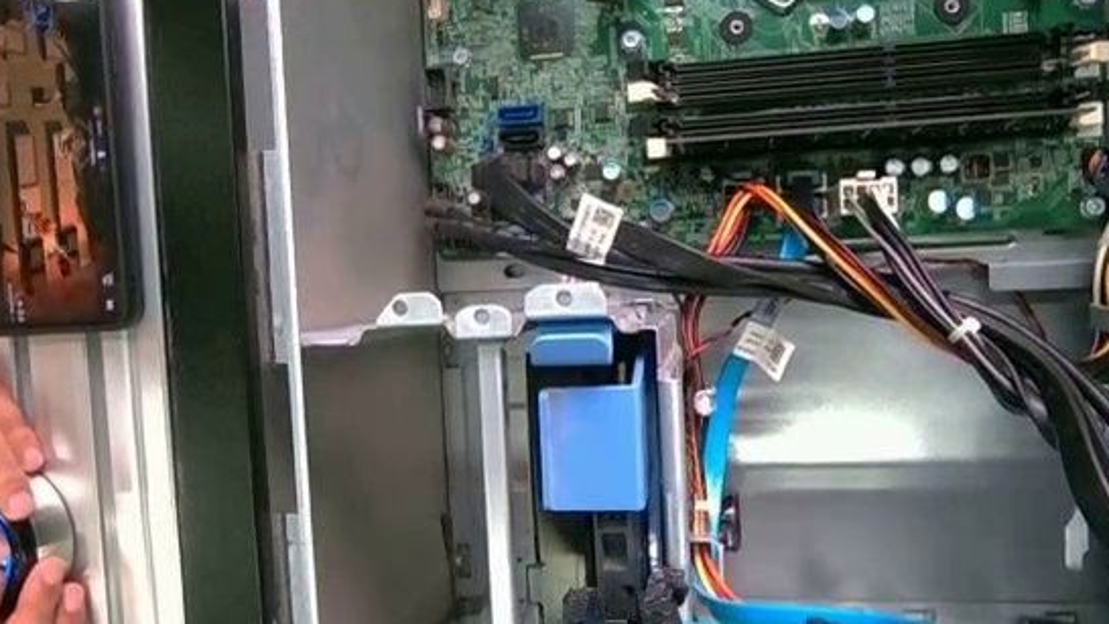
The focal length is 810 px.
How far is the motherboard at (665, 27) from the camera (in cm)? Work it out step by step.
True span ≈ 24.1 cm
Opposite edges: (425, 27), (1107, 27)
Apparent span = 1107 - 425 = 682 px
Depth = focal length × true span / apparent span = 810 × 24.1 / 682 = 28.6 cm
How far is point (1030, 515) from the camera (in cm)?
29.9
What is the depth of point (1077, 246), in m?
0.28
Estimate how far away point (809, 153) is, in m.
0.29
